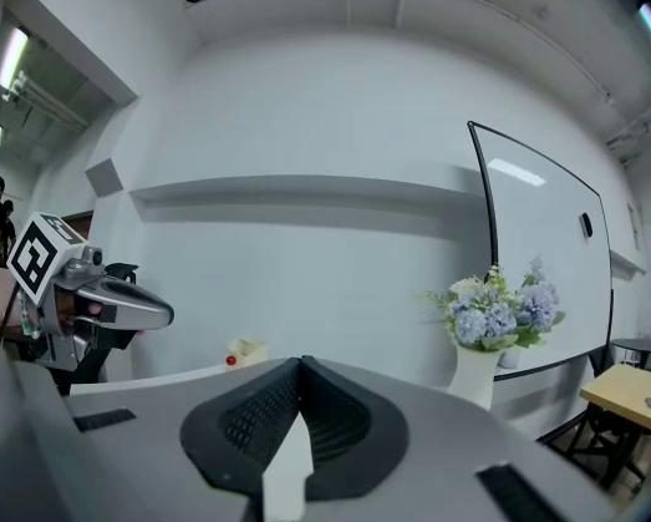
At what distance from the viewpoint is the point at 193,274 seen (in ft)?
2.715

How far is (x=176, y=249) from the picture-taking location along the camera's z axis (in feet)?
2.786

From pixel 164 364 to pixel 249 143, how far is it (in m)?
1.275

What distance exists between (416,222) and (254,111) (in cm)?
95.7

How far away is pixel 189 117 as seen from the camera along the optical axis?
0.800 meters

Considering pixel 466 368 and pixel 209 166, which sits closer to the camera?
pixel 466 368

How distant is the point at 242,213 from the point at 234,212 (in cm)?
4.4

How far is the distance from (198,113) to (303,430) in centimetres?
149.4

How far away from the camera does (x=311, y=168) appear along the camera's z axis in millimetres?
708

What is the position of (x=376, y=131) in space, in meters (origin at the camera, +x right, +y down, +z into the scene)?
(0.231, -0.563, 0.731)

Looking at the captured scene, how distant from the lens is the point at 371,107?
0.756 m

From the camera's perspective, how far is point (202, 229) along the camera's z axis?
0.855 meters

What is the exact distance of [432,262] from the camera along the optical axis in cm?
79.6

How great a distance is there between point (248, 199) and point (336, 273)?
1.833 feet

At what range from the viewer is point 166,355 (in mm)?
777

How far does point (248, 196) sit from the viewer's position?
864 millimetres

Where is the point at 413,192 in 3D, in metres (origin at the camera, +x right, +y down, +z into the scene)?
(0.373, -0.287, 0.744)

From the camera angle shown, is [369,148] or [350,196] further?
[350,196]

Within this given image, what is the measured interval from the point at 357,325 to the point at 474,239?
0.695 m

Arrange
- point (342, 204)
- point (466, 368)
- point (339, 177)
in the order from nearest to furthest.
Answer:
point (466, 368), point (339, 177), point (342, 204)

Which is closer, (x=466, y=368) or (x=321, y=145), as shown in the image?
(x=466, y=368)

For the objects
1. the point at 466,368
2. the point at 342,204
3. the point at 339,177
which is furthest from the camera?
the point at 342,204

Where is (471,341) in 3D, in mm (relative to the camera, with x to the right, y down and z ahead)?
(199, 106, 213)
